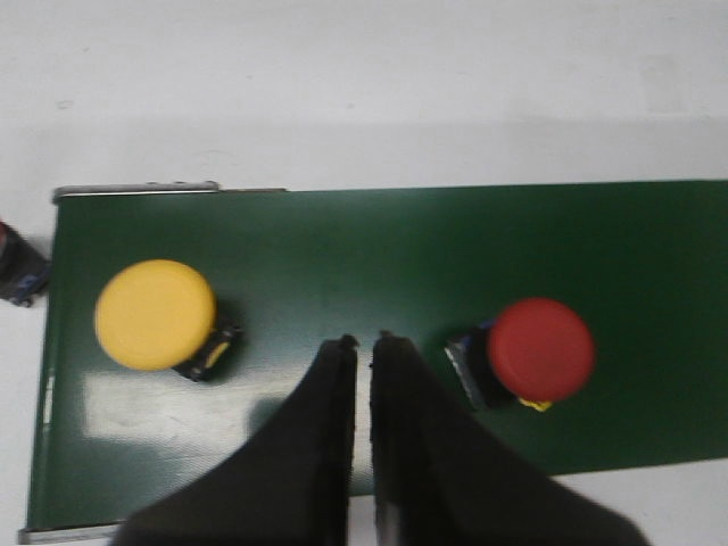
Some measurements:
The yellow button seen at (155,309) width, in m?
About 0.04 metres.

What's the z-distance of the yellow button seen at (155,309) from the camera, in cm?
About 21 centimetres.

